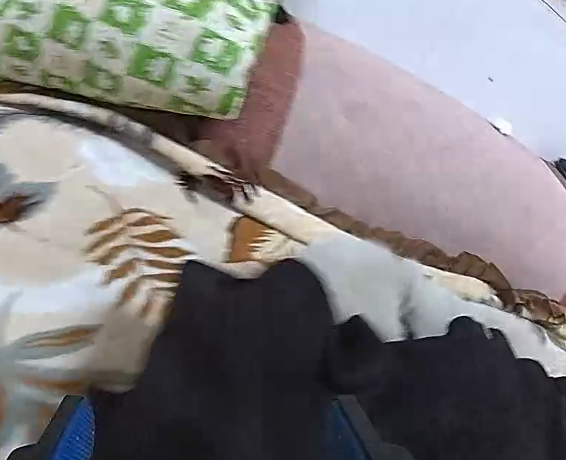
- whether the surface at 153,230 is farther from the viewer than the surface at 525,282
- no
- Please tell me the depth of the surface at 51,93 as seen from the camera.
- 451 millimetres
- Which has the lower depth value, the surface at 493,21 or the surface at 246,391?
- the surface at 246,391
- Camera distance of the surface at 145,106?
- 466 millimetres
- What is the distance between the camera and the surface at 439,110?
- 672 millimetres
